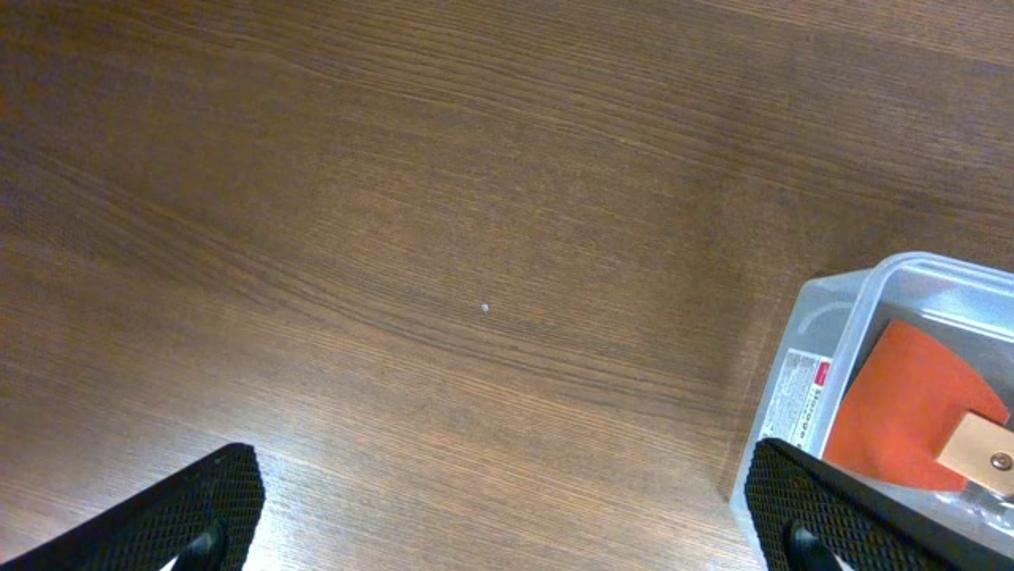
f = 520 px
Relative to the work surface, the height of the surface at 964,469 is 3.3 centimetres.
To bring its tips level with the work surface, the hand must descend 25.6 centimetres.
